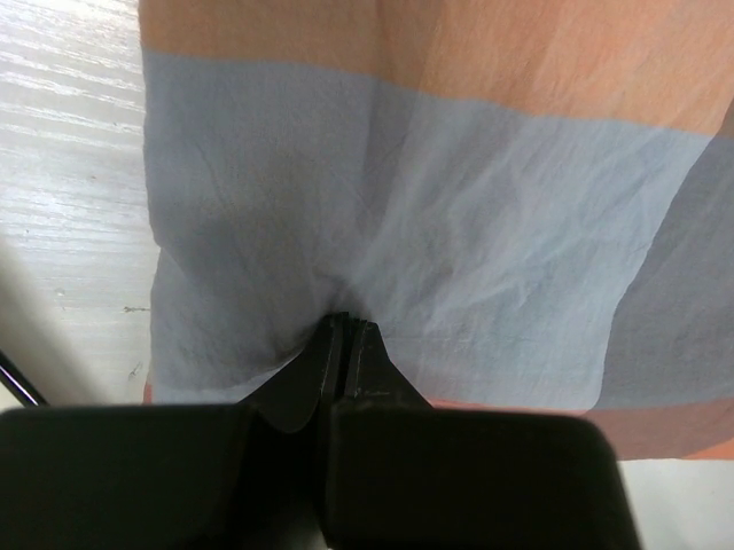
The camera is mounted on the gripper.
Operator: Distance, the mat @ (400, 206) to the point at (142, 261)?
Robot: roughly 0.072 metres
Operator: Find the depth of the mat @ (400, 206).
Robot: roughly 0.125 metres
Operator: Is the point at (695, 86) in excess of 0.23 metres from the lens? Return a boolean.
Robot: false
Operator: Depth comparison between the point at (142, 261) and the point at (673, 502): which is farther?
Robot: the point at (673, 502)
